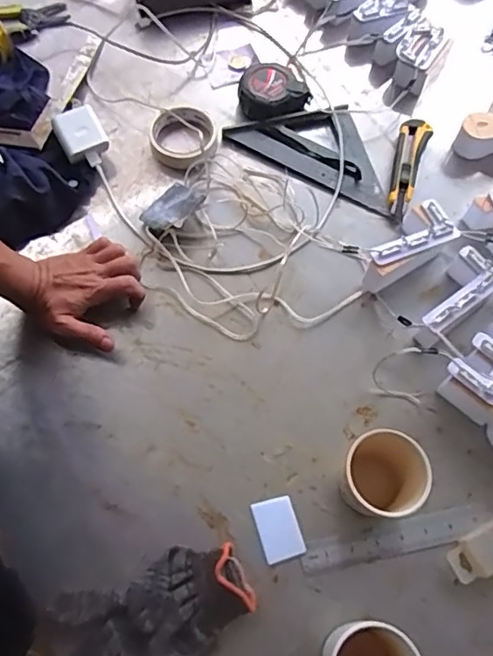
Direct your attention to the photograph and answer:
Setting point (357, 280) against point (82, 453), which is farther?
point (357, 280)

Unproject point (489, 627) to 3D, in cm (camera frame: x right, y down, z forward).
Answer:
(22.0, 27.0, 55.6)

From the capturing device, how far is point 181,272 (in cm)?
68.4

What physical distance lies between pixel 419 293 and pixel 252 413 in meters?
0.241

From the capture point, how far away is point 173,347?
653 millimetres

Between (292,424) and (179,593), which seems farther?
(292,424)

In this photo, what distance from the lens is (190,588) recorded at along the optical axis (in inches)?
22.02

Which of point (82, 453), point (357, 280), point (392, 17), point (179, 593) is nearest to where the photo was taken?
point (179, 593)

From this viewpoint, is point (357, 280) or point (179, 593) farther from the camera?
point (357, 280)

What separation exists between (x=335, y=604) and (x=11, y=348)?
1.431 ft

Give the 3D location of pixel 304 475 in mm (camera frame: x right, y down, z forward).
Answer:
(59, 150, 610)

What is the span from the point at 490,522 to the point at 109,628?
1.231ft

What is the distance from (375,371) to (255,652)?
0.975 ft

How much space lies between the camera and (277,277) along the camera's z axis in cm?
68.1

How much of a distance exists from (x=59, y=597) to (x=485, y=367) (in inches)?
18.74

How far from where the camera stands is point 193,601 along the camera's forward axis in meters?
0.556

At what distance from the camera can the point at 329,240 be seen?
69.9 cm

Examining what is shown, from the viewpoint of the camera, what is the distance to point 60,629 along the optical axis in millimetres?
558

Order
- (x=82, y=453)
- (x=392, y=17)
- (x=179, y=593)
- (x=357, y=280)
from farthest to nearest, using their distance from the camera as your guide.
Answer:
(x=392, y=17) → (x=357, y=280) → (x=82, y=453) → (x=179, y=593)

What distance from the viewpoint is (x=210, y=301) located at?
2.212ft

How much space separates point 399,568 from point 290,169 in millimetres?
478

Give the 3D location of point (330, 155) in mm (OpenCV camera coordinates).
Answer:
(113, -231, 756)

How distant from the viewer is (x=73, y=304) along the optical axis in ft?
2.059
